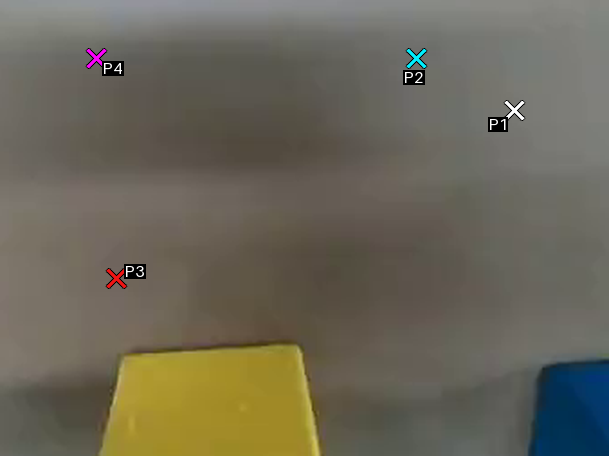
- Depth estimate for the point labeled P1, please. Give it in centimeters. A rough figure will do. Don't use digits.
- Seventeen centimetres.
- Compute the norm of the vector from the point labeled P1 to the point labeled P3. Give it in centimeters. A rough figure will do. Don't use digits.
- Ten centimetres.
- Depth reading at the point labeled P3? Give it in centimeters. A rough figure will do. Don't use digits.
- Eighteen centimetres.
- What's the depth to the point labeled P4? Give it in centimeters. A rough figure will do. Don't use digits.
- Sixteen centimetres.
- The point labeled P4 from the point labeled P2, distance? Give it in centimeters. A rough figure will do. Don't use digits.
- Seven centimetres.
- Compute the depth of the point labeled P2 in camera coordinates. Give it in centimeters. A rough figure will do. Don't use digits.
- Sixteen centimetres.
